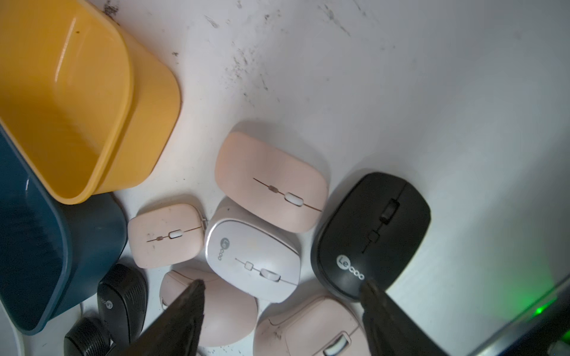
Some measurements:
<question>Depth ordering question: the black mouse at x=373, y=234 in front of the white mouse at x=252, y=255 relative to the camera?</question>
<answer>Yes.</answer>
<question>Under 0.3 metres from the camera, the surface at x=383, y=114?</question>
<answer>Yes.</answer>
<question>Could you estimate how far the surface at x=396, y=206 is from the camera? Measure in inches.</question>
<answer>About 5 inches from the camera.</answer>
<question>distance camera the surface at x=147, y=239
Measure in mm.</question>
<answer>Maybe 211 millimetres.</answer>
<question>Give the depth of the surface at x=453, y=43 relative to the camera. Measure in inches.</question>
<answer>About 5 inches.</answer>
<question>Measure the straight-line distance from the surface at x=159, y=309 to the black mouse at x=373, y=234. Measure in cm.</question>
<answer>It comes to 27 centimetres.</answer>
